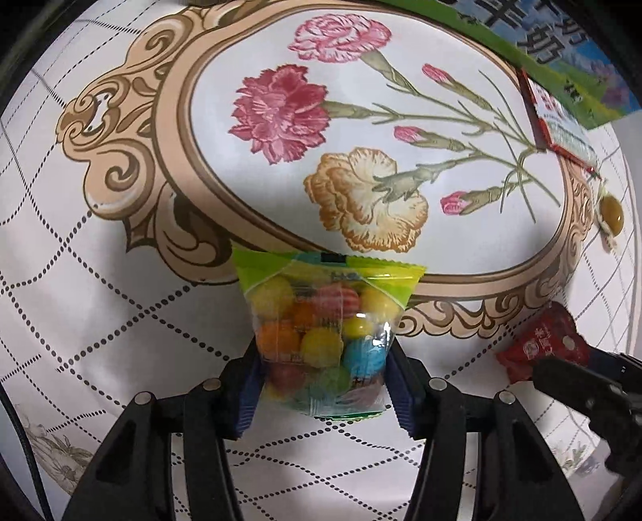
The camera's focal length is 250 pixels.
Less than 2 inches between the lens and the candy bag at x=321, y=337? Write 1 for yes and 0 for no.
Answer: 0
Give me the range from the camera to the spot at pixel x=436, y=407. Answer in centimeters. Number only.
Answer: 6.1
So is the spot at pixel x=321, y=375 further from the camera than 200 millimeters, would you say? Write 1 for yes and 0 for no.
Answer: 0
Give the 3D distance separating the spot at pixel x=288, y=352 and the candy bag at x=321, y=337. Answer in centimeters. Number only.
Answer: 1.4
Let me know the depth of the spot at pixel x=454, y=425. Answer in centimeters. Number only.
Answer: 5.1
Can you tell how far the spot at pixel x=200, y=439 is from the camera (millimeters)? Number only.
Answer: 47
